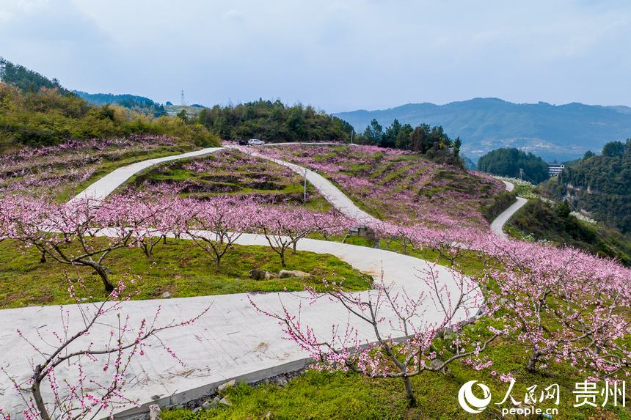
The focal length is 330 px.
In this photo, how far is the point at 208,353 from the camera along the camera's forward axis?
6.71 m

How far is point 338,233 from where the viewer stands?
2408 centimetres

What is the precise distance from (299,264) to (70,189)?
62.4ft

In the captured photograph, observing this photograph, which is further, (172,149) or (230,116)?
(230,116)

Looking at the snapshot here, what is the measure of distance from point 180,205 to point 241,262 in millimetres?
4003

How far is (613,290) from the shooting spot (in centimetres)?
1281

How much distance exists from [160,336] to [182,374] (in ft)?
5.40

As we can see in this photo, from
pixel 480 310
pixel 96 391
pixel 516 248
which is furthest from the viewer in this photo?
pixel 516 248

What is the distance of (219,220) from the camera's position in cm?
1288

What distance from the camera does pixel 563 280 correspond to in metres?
10.4

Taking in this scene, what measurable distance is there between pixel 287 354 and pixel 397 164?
191 feet

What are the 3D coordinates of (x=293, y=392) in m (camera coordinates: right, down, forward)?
(-0.39, 3.26, 5.88)

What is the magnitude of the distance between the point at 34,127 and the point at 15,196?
2383 cm

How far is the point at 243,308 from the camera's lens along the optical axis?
29.9 feet

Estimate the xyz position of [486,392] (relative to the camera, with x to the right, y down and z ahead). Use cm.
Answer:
(313, 334, 602)

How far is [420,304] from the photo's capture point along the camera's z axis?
10.5 meters

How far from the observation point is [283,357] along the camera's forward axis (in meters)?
6.79

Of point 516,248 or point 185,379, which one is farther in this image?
point 516,248

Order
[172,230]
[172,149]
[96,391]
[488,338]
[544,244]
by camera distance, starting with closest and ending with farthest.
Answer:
[96,391] < [488,338] < [172,230] < [544,244] < [172,149]

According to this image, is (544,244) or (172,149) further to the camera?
(172,149)

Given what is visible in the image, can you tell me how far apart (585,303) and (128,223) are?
16.4m

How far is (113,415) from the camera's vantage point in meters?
4.69

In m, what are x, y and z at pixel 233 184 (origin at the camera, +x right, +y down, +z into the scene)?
(-8.54, -2.68, 34.38)
